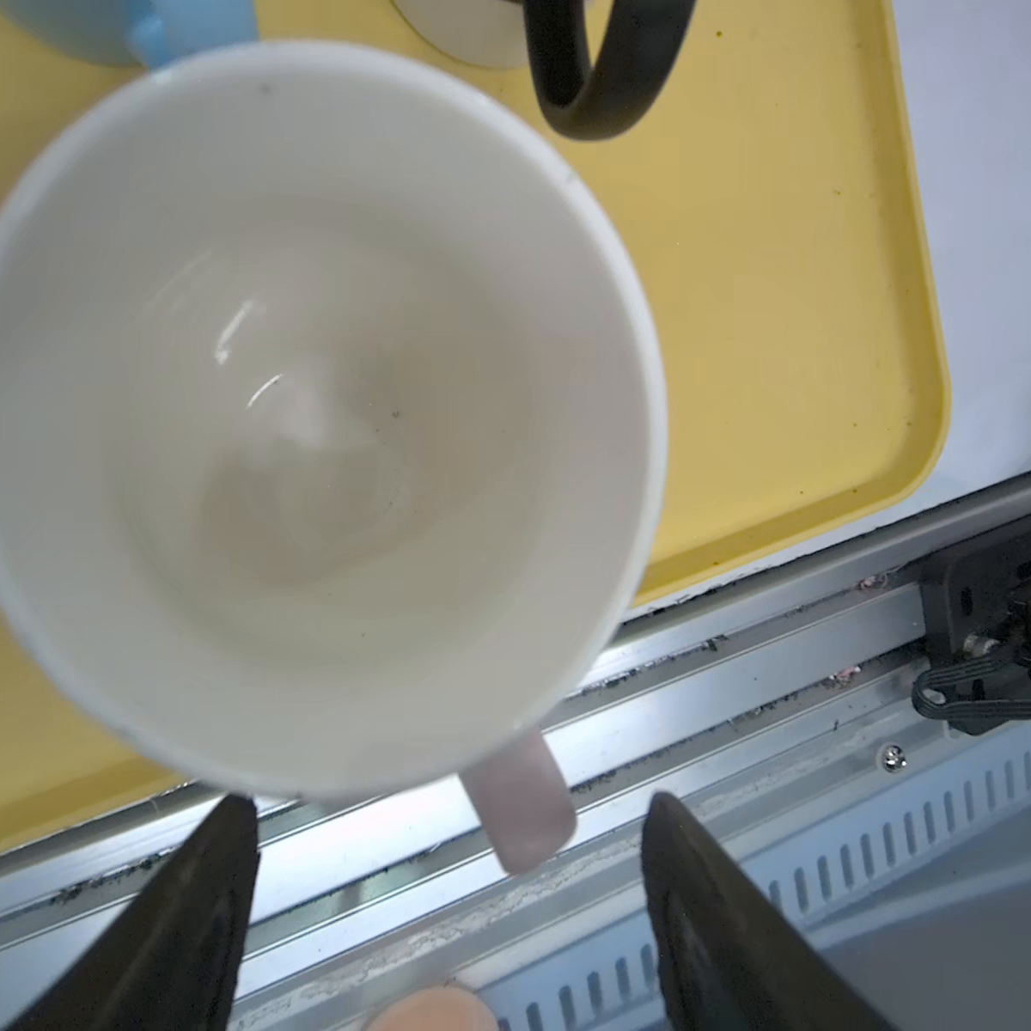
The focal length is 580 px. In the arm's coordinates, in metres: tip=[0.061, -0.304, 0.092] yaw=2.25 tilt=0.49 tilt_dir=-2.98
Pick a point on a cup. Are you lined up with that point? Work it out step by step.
Cup: at (307, 381)
Where the gripper would land: (374, 671)
Error right in the picture ≈ -0.019 m
Error up in the picture ≈ 0.077 m
Picture right, in the arm's axes = (cos(yaw), sin(yaw)) = (cos(2.25), sin(2.25)) = (-0.628, 0.778)
Picture up, in the arm's axes = (-sin(yaw), cos(yaw)) = (-0.778, -0.628)
Move = error right * picture right + error up * picture up = -0.019 * (-0.628, 0.778) + 0.077 * (-0.778, -0.628) = (-0.048, -0.063) m
Goal = tip + move = (0.061, -0.304) + (-0.048, -0.063) = (0.013, -0.367) m
Length of the move = sqrt((-0.048)^2 + (-0.063)^2) = 0.079 m
Lined up (within 0.02 m)? 0.079 >= 0.02, so no
